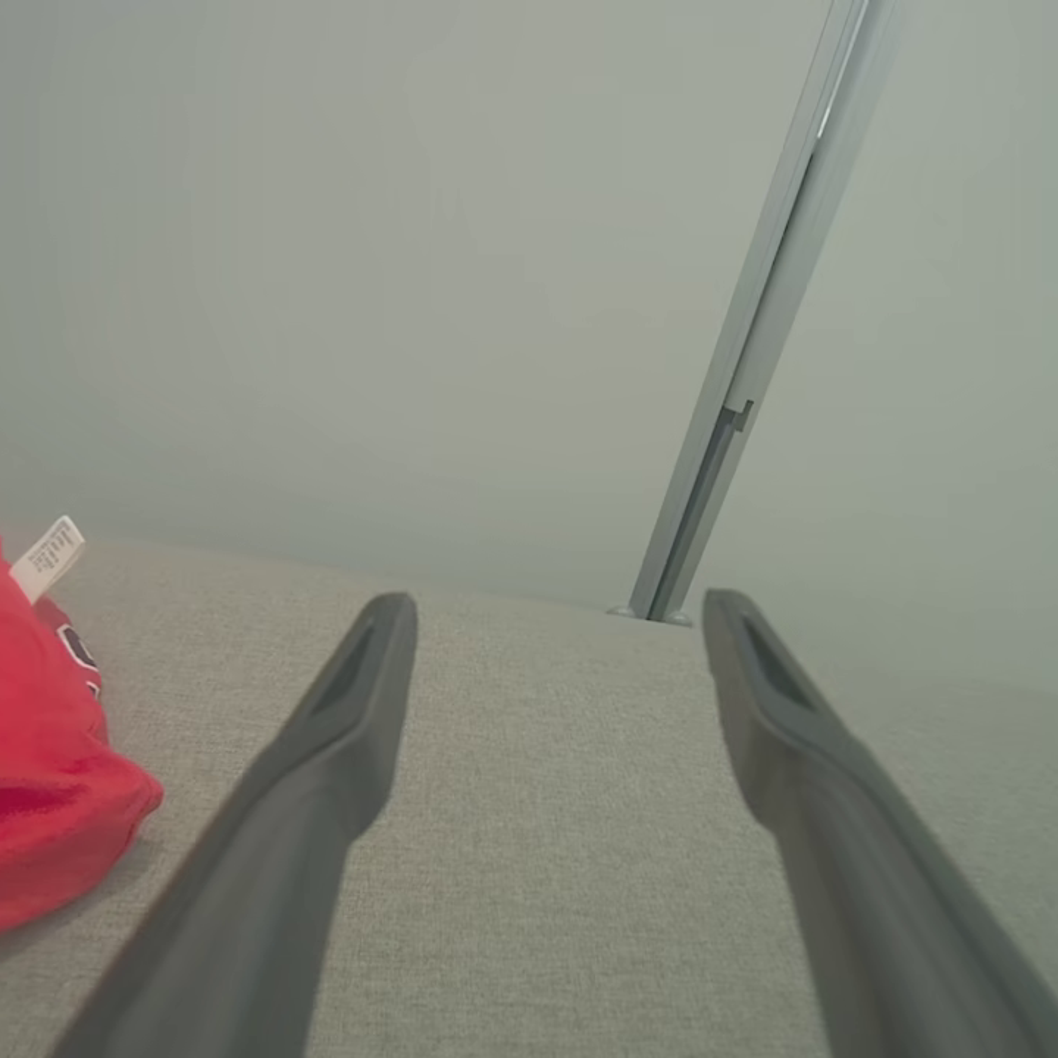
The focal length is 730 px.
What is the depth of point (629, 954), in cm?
25.5
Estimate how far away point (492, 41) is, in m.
0.586
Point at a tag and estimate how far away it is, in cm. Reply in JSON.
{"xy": [52, 553], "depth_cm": 28.2}
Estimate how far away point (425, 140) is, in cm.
60.7
